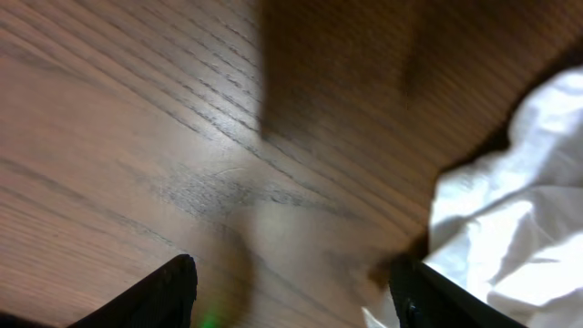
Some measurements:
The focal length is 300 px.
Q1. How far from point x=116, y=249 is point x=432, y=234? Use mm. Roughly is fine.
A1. 187

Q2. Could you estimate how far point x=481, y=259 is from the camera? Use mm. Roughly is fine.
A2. 163

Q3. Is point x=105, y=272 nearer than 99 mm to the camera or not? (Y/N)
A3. N

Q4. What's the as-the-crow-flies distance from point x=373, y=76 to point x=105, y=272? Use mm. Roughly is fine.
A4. 199

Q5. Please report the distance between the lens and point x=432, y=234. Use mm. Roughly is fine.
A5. 166

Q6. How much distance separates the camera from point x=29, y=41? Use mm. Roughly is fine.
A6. 124

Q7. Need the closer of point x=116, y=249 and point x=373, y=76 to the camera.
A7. point x=373, y=76

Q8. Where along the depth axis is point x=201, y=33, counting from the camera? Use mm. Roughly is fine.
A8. 121

